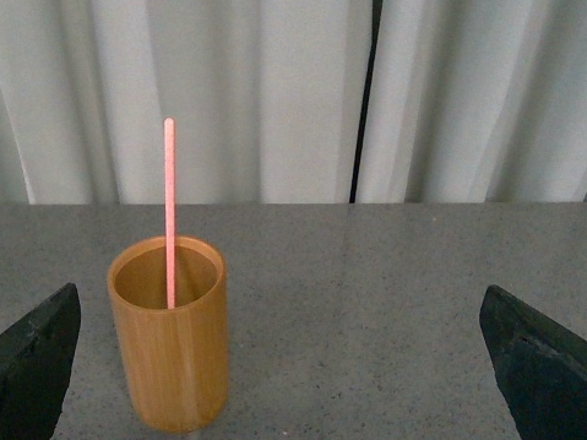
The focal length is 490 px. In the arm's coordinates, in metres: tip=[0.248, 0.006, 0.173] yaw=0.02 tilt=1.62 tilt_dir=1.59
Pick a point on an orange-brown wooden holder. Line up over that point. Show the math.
Orange-brown wooden holder: at (170, 359)
Where the gripper would land: below the picture
Gap right in the picture ≈ -0.053 m
Gap up in the picture ≈ 0.156 m
Picture right, in the arm's axes = (cos(yaw), sin(yaw)) = (cos(0.02), sin(0.02)) = (1.000, 0.020)
Picture up, in the arm's axes = (-sin(yaw), cos(yaw)) = (-0.020, 1.000)
Move = gap right × picture right + gap up × picture up = -0.053 × (1.000, 0.020) + 0.156 × (-0.020, 1.000) = (-0.056, 0.155) m
New position = tip + move = (0.248, 0.006) + (-0.056, 0.155) = (0.192, 0.161) m
Length of the move = √((-0.056)² + 0.155²) = 0.165 m
Lined up to begin with (within 0.02 m)? 0.165 ≥ 0.02, so no
